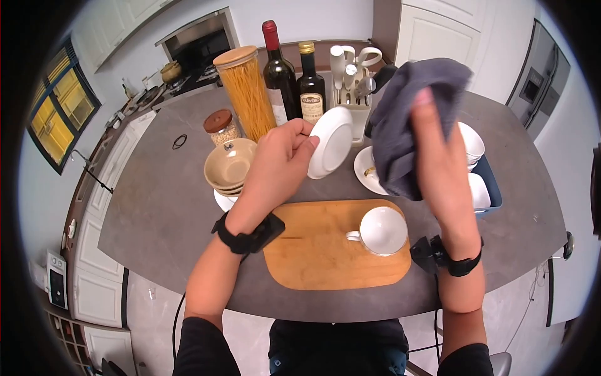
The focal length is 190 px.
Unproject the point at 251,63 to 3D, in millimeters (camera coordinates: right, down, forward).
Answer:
(-132, -272, 335)

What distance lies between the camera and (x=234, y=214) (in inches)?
8.67

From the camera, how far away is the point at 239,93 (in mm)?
381

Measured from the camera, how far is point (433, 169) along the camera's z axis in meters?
0.136

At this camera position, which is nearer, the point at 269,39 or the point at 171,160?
the point at 269,39

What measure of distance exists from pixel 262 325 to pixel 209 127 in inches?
48.93

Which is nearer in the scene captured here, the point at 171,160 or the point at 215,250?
the point at 215,250

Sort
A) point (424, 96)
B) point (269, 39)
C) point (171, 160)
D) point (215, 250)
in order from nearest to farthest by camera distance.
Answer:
point (424, 96)
point (215, 250)
point (269, 39)
point (171, 160)

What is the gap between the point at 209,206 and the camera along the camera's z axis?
0.446 metres

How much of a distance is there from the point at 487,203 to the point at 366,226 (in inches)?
13.39

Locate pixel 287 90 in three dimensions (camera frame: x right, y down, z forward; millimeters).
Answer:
(-60, -235, 408)

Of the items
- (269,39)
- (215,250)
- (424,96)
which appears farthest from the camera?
(269,39)

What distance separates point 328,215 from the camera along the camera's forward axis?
39.5 centimetres

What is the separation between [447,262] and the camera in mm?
193

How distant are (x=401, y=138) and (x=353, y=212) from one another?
0.868 ft

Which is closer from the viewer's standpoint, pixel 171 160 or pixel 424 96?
pixel 424 96

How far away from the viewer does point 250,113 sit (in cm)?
43.7

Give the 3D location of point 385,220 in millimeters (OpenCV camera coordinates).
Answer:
(128, 53, 322)

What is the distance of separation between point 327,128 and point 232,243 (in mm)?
209

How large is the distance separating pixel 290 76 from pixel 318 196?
28.2 cm

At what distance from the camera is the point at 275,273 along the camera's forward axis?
0.344 m

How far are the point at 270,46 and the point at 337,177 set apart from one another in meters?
0.331

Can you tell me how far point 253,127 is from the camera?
473mm
